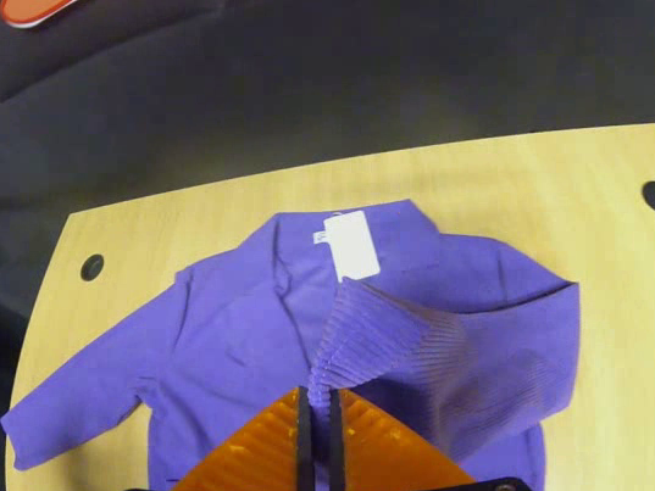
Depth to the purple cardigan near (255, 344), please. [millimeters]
422 millimeters.
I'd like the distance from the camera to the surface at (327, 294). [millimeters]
445 millimeters.
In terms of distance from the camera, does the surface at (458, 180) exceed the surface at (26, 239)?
No.
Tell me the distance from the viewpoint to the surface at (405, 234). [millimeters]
455 millimeters.
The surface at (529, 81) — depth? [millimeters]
365 millimeters.
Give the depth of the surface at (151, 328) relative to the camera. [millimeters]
472 millimeters.
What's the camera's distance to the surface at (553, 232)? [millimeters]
419 millimeters.
